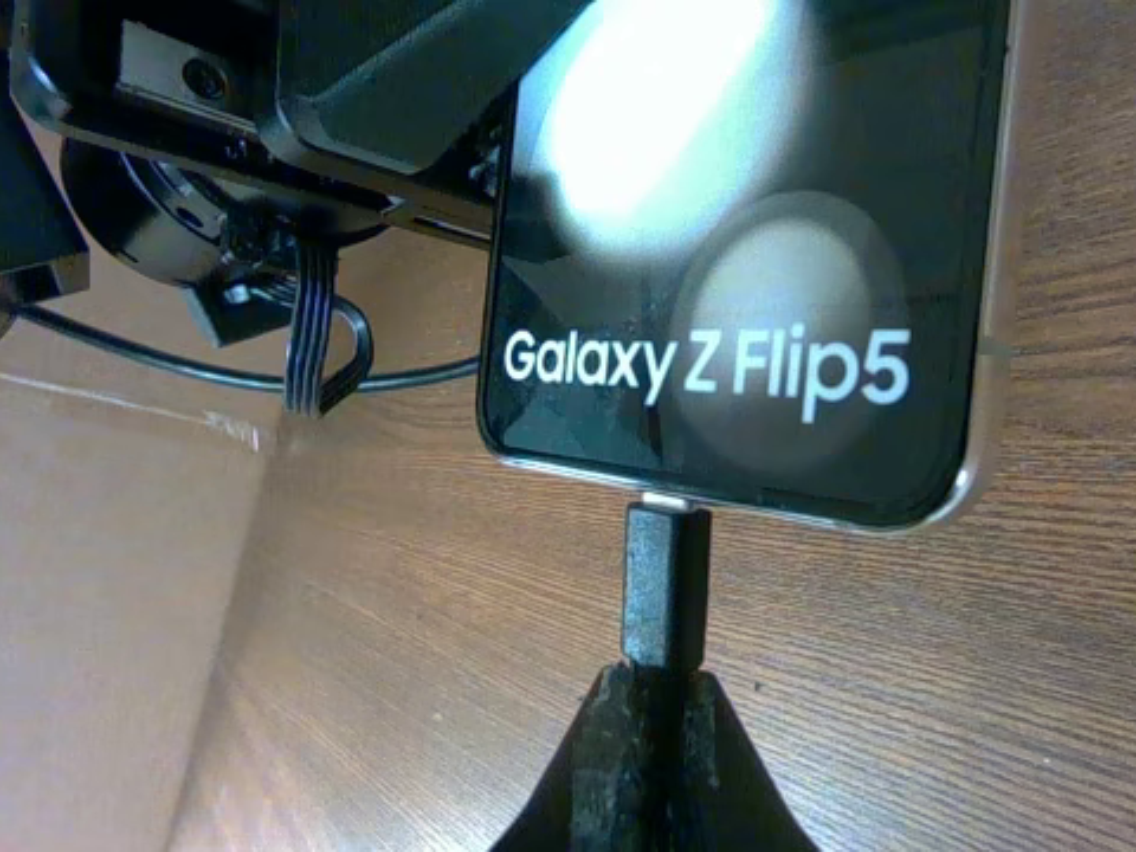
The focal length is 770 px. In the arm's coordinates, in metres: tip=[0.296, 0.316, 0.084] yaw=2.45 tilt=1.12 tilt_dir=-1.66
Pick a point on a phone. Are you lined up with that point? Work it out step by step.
Phone: pixel (751, 311)
Going straight down, the gripper lands at: (1027, 723)
Offset right in the picture ≈ 0.026 m, after correcting for the viewing angle (in raw pixels, the point is left of the landing spot)
Offset up in the picture ≈ 0.039 m
Picture right, in the arm's axes = (cos(yaw), sin(yaw)) = (cos(2.45), sin(2.45)) = (-0.770, 0.638)
Picture up, in the arm's axes = (-sin(yaw), cos(yaw)) = (-0.638, -0.770)
Move = offset right × picture right + offset up × picture up = 0.026 × (-0.770, 0.638) + 0.039 × (-0.638, -0.770) = (-0.045, -0.013) m
New position = tip + move = (0.296, 0.316) + (-0.045, -0.013) = (0.251, 0.303) m
Length of the move = √((-0.045)² + (-0.013)²) = 0.047 m
Lined up (within 0.02 m)? 0.047 ≥ 0.02, so no
